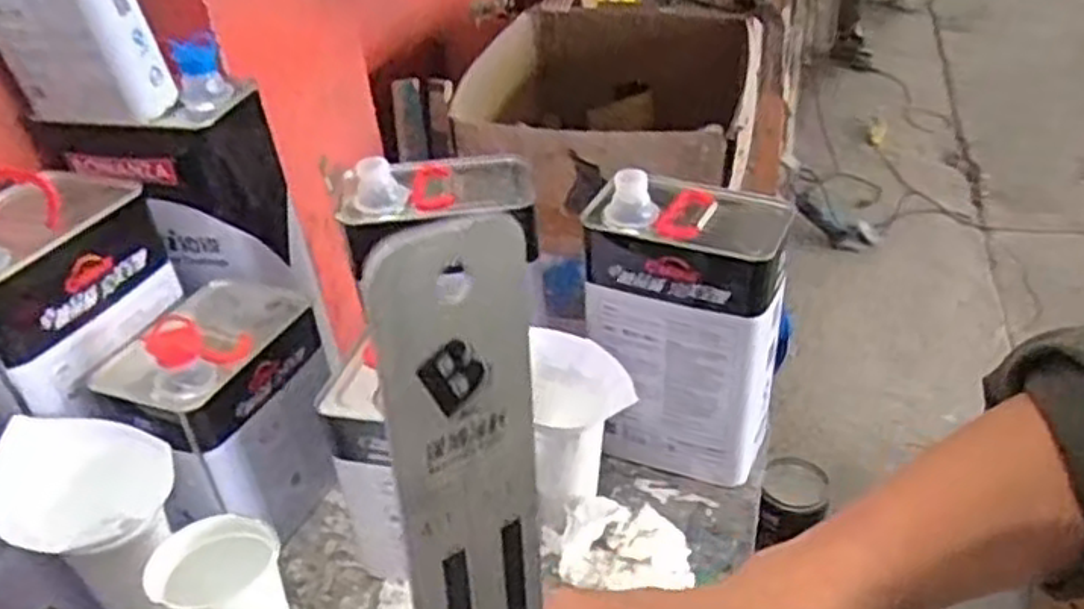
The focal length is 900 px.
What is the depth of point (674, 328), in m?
0.785
